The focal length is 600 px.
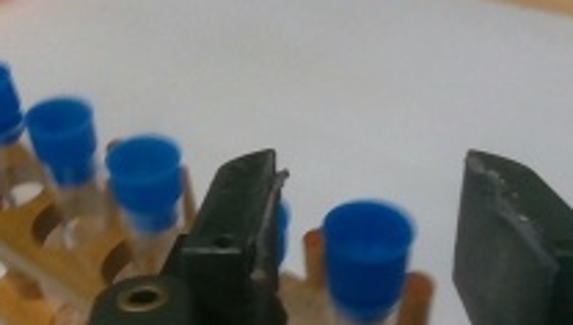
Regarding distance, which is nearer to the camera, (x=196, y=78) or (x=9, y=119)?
(x=9, y=119)

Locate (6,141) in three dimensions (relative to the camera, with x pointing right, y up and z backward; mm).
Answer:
(-76, 6, -167)

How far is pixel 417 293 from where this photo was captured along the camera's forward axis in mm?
160

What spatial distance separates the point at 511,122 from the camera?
325 millimetres

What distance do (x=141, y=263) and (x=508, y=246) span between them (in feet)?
0.293

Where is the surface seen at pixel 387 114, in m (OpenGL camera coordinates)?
(0.058, 0.027, -0.340)

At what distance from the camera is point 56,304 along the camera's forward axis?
0.232 metres

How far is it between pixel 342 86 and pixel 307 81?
2.4 centimetres

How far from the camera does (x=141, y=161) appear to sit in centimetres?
13.5

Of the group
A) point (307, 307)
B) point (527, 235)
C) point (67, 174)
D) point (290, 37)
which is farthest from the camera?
point (290, 37)

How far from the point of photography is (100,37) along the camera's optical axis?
17.28 inches

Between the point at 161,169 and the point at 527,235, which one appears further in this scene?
the point at 161,169

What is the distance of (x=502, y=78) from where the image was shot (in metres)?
0.358

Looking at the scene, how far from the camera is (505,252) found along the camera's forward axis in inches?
3.25

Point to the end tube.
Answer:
[362,254]

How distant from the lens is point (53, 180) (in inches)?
6.14

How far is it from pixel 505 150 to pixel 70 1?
361 mm
